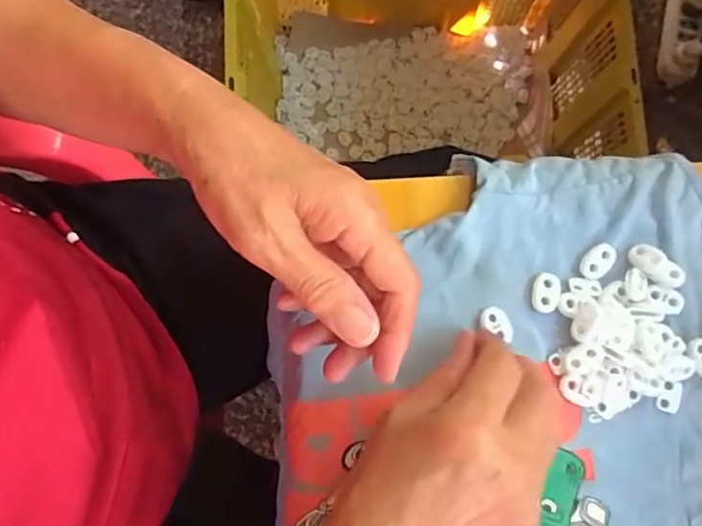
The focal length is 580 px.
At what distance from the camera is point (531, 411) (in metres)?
0.27

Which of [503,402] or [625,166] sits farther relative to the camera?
[625,166]

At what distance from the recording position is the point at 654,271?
32.8 centimetres

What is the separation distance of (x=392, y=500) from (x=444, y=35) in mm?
813

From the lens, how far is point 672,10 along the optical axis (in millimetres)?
938

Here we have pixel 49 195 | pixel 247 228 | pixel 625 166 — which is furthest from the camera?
pixel 49 195

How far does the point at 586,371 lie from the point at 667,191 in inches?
4.66

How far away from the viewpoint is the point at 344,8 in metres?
0.88

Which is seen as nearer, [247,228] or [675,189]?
[247,228]

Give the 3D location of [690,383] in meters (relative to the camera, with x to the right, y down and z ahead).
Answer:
(0.193, 0.069, 0.324)

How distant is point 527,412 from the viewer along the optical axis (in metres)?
0.27

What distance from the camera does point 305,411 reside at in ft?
1.06

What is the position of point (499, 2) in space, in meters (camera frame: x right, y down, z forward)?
(0.226, -0.396, 0.899)

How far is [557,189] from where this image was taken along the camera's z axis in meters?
0.34

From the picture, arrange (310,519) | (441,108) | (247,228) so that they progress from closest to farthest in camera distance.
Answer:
(247,228) → (310,519) → (441,108)

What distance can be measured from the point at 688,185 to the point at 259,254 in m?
0.26

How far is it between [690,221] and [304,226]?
0.24 metres

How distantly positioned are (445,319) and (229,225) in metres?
0.15

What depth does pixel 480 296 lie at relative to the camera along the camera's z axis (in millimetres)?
336

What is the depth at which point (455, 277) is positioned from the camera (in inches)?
13.27

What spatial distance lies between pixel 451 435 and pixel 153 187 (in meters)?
0.32

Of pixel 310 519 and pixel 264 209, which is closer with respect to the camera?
pixel 264 209

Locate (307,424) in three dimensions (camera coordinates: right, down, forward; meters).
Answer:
(-0.024, 0.090, 0.323)
